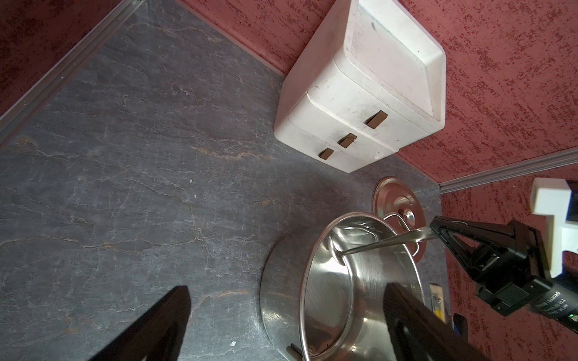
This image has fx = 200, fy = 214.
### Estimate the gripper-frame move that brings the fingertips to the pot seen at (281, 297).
8 mm to the left, then 203 mm down, then 138 mm forward

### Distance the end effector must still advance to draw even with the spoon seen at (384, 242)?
roughly 218 mm

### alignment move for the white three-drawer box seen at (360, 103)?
133 mm to the right, then 37 mm up

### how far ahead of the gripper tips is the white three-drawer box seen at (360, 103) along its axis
roughly 325 mm

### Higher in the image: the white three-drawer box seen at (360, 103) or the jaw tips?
the white three-drawer box seen at (360, 103)

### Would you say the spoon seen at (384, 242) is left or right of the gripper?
right

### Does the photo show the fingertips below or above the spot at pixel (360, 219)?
below

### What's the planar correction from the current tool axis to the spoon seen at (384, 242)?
178 mm to the right, then 174 mm down

